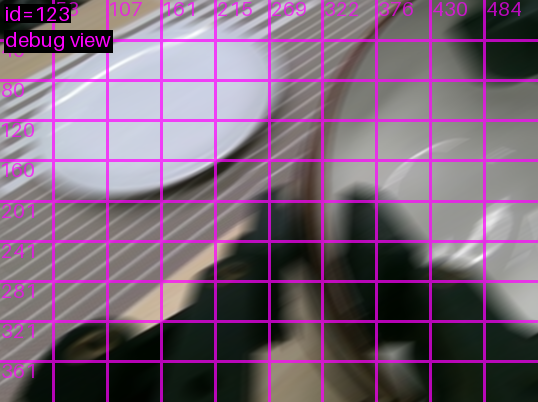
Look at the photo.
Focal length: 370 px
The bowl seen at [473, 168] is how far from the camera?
5.3 inches.

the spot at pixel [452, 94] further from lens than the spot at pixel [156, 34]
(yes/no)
No.

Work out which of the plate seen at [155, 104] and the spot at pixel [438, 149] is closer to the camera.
The spot at pixel [438, 149].

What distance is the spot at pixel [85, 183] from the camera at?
10.0 inches.

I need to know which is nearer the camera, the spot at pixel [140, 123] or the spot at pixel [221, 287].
The spot at pixel [221, 287].

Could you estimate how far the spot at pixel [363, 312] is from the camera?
2.9 inches.

